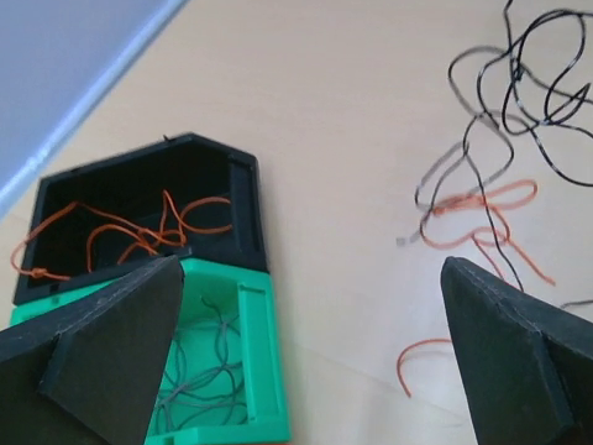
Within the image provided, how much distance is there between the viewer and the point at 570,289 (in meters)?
0.331

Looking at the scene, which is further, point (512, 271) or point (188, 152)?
point (188, 152)

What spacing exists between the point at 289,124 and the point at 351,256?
0.542 ft

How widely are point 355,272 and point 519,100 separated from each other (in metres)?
0.221

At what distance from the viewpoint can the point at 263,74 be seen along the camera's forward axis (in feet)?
1.758

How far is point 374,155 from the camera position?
1.437ft

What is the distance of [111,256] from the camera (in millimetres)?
447

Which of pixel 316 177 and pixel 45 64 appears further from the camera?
pixel 45 64

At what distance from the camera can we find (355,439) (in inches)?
12.70

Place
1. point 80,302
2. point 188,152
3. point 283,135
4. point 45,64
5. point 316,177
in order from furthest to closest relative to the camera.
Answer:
point 45,64, point 283,135, point 316,177, point 188,152, point 80,302

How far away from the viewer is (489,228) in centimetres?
37.1

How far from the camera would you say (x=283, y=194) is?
1.453 ft

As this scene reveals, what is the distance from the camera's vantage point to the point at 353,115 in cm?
46.9

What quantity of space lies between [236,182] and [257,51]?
22.6 cm

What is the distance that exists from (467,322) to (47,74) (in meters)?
0.581

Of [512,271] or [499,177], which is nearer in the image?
[512,271]

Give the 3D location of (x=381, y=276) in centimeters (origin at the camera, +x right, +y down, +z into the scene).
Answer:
(6.7, 4.2, 37.7)

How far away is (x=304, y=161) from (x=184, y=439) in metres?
0.265

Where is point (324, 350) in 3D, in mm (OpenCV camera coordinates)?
(21, 95, 359)

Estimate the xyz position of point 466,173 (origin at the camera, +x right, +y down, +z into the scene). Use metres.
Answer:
(0.145, -0.042, 0.402)

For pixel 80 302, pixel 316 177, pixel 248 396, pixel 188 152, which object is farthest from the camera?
pixel 316 177

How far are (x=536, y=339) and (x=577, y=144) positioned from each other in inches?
14.61

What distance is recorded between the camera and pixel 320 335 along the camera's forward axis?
36.6 centimetres
